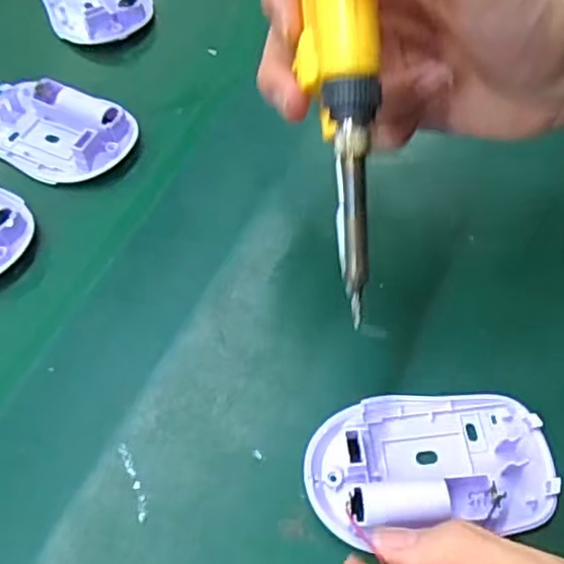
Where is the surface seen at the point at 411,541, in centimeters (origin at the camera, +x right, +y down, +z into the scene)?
(4.3, 8.7, 22.2)

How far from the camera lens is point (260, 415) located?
27.9cm

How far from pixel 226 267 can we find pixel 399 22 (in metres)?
0.134

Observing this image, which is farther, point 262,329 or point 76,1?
point 76,1

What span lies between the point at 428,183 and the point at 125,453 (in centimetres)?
19.5

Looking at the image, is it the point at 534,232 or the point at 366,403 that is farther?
the point at 534,232

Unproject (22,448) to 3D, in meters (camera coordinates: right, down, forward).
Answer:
(-0.104, 0.067, 0.270)

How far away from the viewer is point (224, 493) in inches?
10.32

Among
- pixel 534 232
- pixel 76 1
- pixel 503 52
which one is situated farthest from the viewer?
pixel 76 1

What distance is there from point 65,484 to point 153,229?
0.427 feet

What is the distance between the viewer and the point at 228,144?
0.371 m

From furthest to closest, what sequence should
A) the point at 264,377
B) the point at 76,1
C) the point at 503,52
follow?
the point at 76,1 → the point at 264,377 → the point at 503,52

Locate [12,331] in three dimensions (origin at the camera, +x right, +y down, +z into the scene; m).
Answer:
(-0.120, 0.022, 0.301)

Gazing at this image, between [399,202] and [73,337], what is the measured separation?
6.60 inches

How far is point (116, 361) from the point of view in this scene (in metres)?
0.292

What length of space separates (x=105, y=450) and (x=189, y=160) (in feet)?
0.536

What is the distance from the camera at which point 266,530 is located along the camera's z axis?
0.256m

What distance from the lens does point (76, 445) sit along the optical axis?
272 mm

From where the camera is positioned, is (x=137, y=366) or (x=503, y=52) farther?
(x=137, y=366)

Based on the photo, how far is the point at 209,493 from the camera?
0.861ft

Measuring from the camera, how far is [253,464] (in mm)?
268

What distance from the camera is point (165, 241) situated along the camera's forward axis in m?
0.330

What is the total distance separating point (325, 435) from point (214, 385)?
0.177 feet
